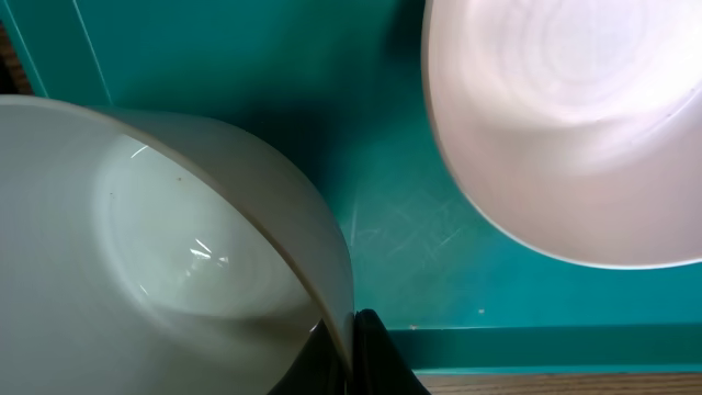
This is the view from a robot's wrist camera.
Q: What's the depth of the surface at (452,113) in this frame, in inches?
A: roughly 4.2in
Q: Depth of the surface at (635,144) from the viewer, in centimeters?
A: roughly 12.2cm
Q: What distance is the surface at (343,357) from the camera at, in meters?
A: roughly 0.068m
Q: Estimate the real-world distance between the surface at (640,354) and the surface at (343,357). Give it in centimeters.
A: roughly 16.5cm
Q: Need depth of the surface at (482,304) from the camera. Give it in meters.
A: roughly 0.168m
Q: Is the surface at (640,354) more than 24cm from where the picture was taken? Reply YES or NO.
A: NO
